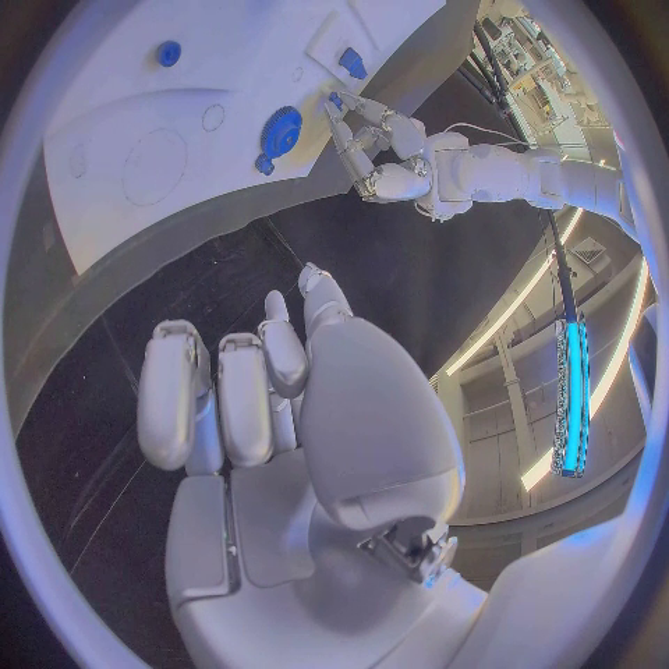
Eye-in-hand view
estimated depth of the spot at pixel (445, 304) - 89.4 centimetres
viewer distance to the spot at pixel (194, 225) - 19.6 centimetres
farther from camera (the spot at pixel (259, 151) vs the spot at pixel (229, 293)) - the spot at pixel (229, 293)
lens-to-spot at pixel (462, 255) distance - 74.4 centimetres
depth at the spot at pixel (177, 195) - 13.9 centimetres
the spot at pixel (255, 225) depth estimate - 88.1 centimetres
